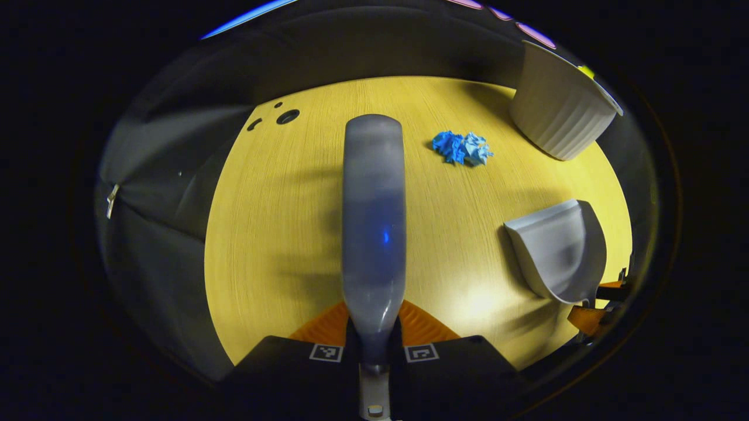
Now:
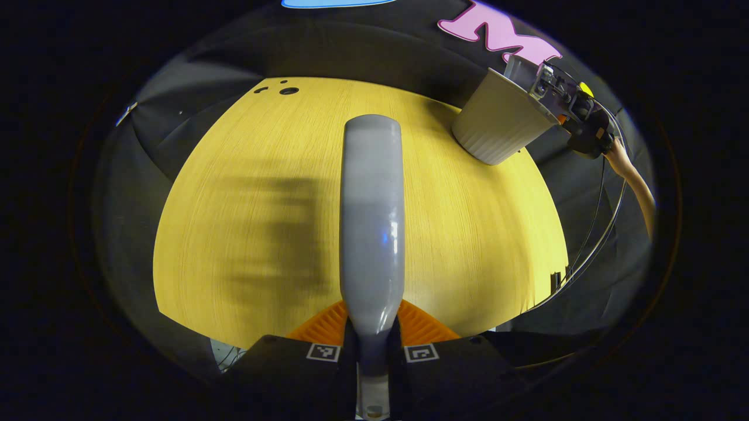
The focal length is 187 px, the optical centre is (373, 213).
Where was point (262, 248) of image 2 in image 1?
hidden
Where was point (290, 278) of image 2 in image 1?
hidden
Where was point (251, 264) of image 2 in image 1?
hidden
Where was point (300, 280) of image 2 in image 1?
hidden
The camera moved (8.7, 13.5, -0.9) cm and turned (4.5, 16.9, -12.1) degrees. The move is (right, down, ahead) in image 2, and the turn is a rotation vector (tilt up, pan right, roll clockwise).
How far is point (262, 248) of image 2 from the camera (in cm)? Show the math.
Same point in image 1: hidden, so can't triangulate
Depth ≈ 20.6 cm
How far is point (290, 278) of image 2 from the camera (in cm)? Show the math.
Same point in image 1: hidden, so can't triangulate
Depth ≈ 20.0 cm
